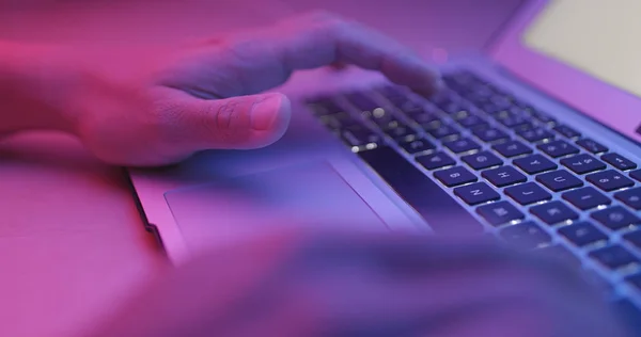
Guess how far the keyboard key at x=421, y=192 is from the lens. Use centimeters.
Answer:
I'd say 37.4 centimeters.
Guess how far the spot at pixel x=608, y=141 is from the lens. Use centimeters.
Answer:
I'd say 40.3 centimeters.
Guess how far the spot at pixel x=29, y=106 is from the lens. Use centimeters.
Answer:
I'd say 40.6 centimeters.
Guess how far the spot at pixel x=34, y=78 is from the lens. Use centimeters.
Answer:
I'd say 40.3 centimeters.
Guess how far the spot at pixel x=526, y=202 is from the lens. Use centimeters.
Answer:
I'd say 36.1 centimeters.
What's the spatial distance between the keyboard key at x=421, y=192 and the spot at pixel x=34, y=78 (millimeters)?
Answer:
Best guess: 171 millimeters.
